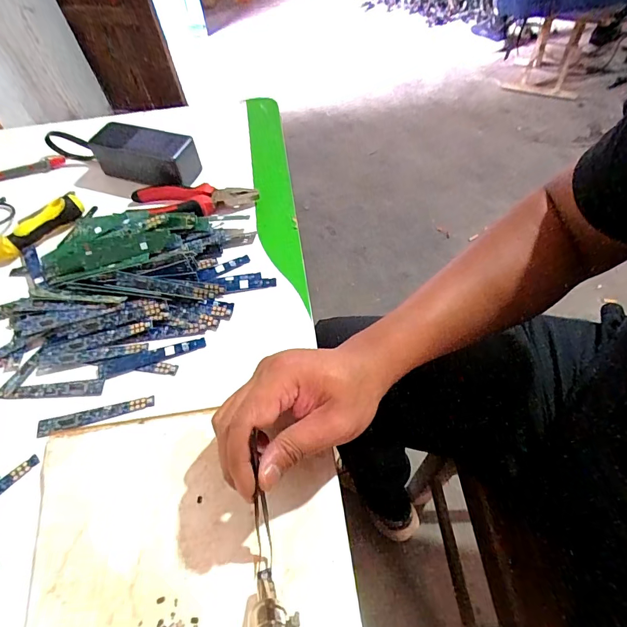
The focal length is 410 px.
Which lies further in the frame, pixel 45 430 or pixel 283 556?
pixel 45 430

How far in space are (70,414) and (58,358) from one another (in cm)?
6.3

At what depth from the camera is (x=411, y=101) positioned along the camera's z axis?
182.8 centimetres

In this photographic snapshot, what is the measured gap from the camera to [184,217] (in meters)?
0.453

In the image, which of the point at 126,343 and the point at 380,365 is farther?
the point at 126,343

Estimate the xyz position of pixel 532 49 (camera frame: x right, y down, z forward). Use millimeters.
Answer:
(938, -1134, 1757)

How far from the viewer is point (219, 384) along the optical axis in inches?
14.59

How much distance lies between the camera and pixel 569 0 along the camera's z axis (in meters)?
1.472

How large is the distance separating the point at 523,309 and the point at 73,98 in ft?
5.042

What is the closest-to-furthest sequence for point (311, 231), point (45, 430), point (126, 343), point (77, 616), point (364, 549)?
point (77, 616)
point (45, 430)
point (126, 343)
point (364, 549)
point (311, 231)

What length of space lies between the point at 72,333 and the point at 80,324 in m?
0.012

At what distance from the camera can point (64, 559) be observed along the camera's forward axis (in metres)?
0.293

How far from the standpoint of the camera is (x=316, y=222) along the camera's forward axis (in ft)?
4.544

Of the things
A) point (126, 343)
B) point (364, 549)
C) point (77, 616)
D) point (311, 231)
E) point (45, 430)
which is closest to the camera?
point (77, 616)

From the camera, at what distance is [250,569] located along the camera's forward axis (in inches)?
11.03

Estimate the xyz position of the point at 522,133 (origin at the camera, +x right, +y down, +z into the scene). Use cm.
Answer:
(84.8, -73.2, 166.3)

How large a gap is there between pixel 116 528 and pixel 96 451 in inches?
2.53

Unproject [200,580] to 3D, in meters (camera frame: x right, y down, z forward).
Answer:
(-0.077, 0.183, 0.280)

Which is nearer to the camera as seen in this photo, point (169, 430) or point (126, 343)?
point (169, 430)

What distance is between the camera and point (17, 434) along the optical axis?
35.5cm

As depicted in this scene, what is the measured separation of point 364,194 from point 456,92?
0.691 metres

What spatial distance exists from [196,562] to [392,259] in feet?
3.706

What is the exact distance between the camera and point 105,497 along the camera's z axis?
315 mm
